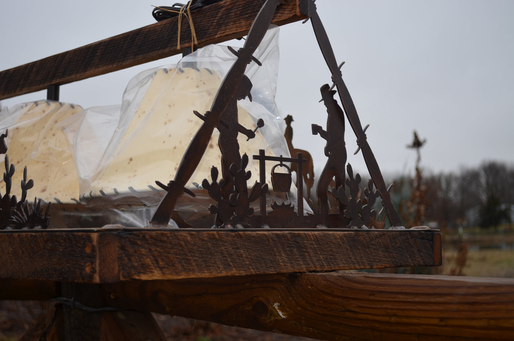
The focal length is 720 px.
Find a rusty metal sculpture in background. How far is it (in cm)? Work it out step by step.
Pixel: (331, 148)
Edge pixels: (327, 84), (327, 213)
Apparent span = 213 - 84 = 129 px
Actual span ≈ 17.6 cm
Distance = focal length × actual span / apparent span = 720 × 17.6 / 129 = 98.2 cm
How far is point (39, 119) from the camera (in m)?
1.286
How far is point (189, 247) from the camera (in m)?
0.763
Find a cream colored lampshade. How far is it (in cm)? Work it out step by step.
Pixel: (167, 140)
Edge pixels: (90, 203), (219, 84)
Apparent span = √((219 - 90)² + (203 - 84)²) = 176 px
Actual span ≈ 24.3 cm
Distance = focal length × actual span / apparent span = 720 × 24.3 / 176 = 99.4 cm
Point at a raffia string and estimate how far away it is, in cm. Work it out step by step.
Pixel: (180, 23)
Edge pixels: (179, 11), (193, 50)
Apparent span = √((193 - 179)² + (50 - 11)²) = 41 px
Actual span ≈ 6.4 cm
Distance = focal length × actual span / apparent span = 720 × 6.4 / 41 = 112.4 cm
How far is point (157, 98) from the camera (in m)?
1.027
